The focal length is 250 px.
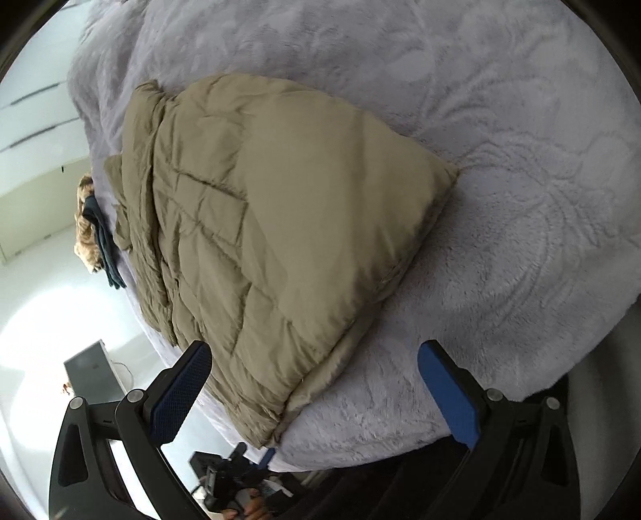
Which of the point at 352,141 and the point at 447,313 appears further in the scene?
the point at 447,313

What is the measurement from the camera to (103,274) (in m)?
1.67

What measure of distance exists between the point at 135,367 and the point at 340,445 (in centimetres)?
179.7

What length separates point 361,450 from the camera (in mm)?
186

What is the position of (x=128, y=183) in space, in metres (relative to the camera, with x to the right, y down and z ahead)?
(-0.288, -0.137, 0.280)

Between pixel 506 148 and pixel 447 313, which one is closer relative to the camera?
pixel 506 148

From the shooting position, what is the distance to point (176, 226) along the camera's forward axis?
0.23m

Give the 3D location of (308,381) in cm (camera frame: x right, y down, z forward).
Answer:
(-0.5, 7.4, 15.6)

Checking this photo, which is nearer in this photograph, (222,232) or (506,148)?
(506,148)

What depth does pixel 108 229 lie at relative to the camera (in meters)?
0.72

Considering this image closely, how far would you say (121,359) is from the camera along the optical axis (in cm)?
128.9

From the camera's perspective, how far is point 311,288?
116mm

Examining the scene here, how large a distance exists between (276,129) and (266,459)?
0.44m

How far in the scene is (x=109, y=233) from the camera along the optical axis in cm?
73.3

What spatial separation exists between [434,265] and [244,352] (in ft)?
0.54

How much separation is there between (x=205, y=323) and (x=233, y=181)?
168 millimetres

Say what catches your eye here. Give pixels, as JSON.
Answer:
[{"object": "blanket", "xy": [521, 168]}, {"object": "dark green cloth", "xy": [102, 244]}, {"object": "grey box", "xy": [89, 372]}]

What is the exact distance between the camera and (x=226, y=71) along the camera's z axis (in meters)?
0.15
